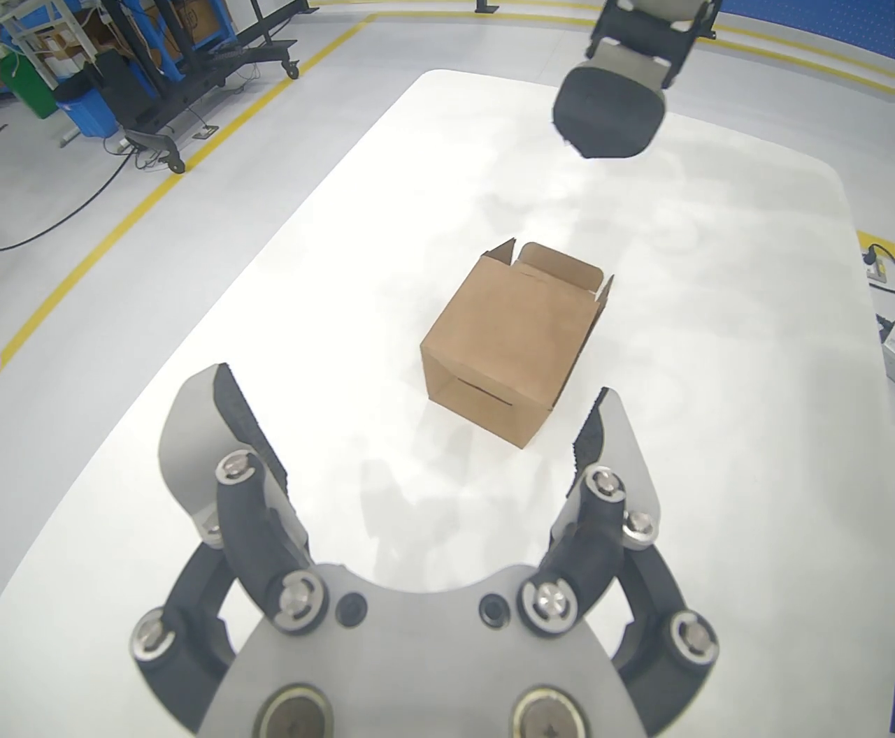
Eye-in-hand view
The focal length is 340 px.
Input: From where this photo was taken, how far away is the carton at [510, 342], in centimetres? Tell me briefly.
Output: That's 18.9 cm.
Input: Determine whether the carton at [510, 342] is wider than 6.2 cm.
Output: yes
